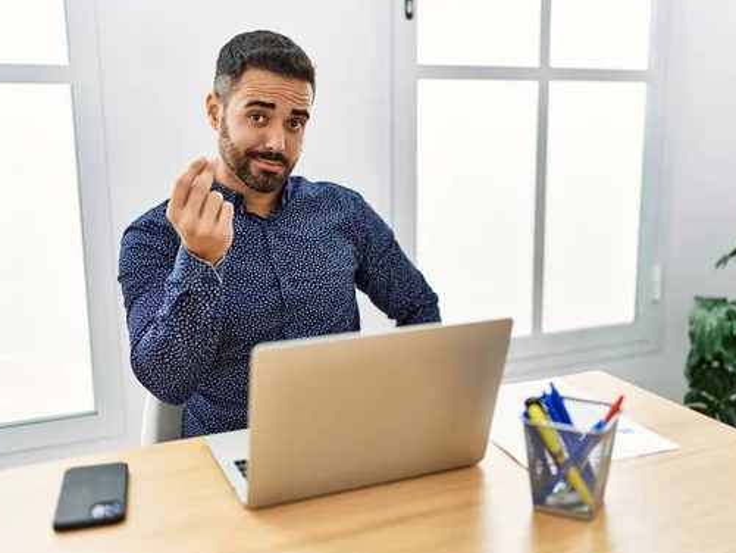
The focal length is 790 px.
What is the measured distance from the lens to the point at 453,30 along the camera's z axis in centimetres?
227

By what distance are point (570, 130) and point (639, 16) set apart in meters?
0.44

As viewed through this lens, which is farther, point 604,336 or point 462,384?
point 604,336

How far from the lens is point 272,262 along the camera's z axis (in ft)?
4.78

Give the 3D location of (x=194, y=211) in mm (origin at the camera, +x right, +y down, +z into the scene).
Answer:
(-233, -88, 1067)

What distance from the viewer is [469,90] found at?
232 centimetres

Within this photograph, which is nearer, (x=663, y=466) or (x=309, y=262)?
(x=663, y=466)

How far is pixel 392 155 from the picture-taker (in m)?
2.19

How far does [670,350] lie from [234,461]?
2172mm

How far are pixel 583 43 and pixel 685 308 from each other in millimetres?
1004

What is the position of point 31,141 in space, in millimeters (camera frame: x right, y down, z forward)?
(-788, -315, 1875)

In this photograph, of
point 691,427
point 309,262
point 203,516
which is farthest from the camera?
point 309,262

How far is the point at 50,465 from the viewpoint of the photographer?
1037 mm

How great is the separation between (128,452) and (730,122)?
2373mm

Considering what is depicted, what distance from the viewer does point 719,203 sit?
8.95 ft

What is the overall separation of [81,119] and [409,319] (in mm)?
910

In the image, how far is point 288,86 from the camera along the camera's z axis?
1447 mm

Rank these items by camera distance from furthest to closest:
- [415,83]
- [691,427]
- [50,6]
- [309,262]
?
[415,83] > [50,6] > [309,262] > [691,427]

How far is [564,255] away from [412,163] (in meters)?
0.69

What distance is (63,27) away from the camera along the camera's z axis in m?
1.85

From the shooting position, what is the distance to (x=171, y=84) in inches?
75.6

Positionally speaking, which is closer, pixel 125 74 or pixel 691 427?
pixel 691 427

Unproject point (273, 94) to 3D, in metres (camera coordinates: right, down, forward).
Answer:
(-0.17, -0.33, 1.44)
